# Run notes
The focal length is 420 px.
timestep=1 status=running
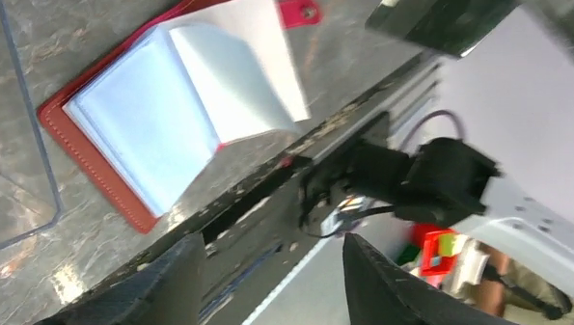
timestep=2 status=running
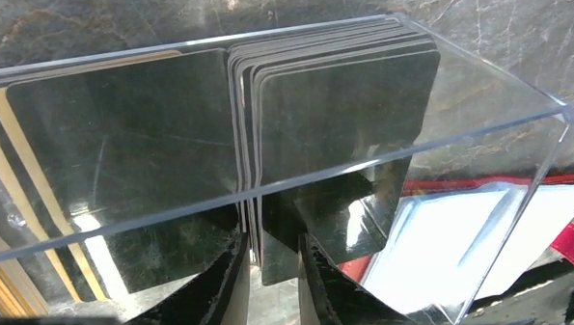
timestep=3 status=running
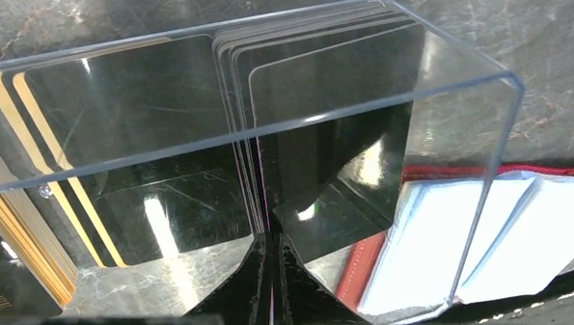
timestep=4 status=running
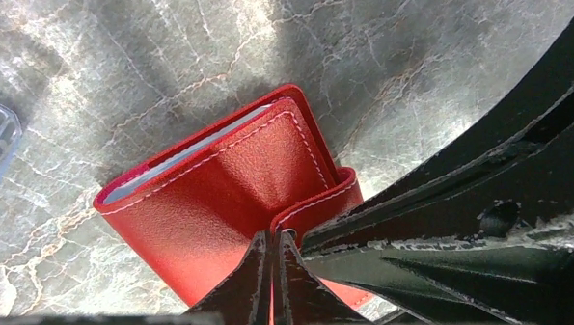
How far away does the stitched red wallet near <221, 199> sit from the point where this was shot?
about 14.3 cm
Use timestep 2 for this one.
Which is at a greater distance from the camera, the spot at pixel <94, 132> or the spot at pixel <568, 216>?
the spot at pixel <568, 216>
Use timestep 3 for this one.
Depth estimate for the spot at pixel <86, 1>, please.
about 11.7 cm
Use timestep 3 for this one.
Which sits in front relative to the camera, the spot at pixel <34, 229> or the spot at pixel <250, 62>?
the spot at pixel <250, 62>
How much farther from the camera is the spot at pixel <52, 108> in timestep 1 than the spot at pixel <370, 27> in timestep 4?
6.0 cm
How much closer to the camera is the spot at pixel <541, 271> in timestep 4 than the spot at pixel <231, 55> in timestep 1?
13.5 cm
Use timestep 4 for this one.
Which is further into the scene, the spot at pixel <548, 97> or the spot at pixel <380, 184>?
the spot at pixel <380, 184>
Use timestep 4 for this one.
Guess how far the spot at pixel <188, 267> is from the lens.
about 15.1 cm
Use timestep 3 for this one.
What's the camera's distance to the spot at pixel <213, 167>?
about 15.4 cm
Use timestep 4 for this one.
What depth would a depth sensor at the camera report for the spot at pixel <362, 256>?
about 12.6 cm
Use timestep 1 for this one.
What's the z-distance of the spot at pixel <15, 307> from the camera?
about 21.3 cm
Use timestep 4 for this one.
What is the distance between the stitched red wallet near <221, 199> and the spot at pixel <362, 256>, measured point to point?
about 5.1 cm
